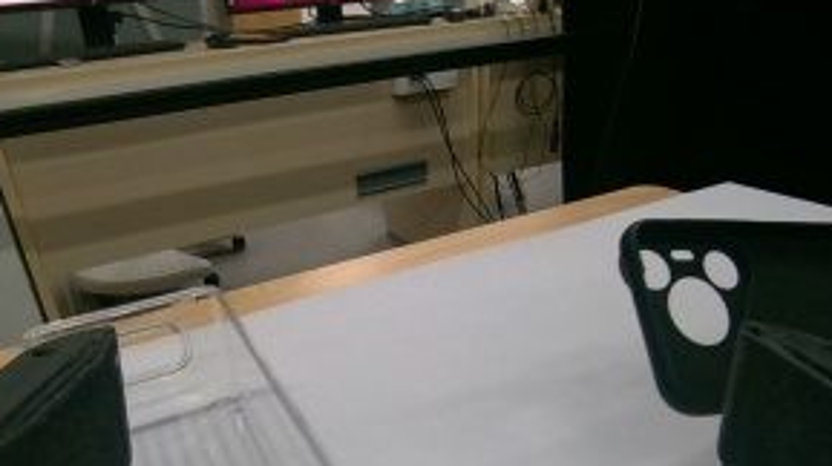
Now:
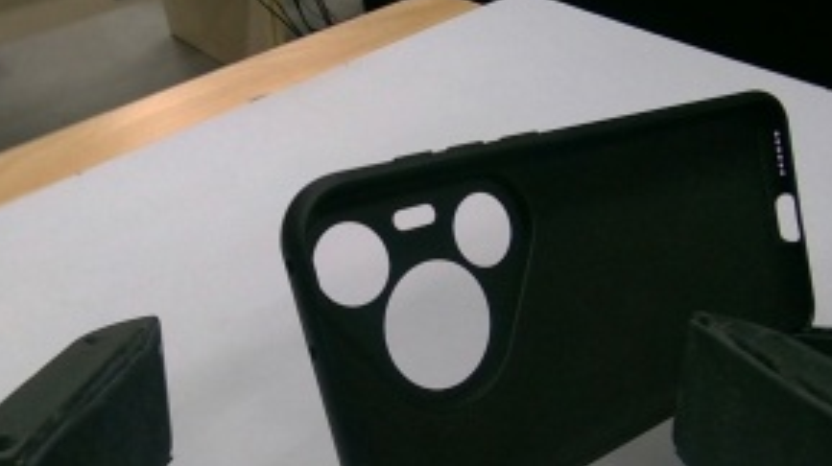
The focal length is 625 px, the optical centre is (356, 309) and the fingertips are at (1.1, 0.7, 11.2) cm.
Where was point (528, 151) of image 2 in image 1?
[747, 230]
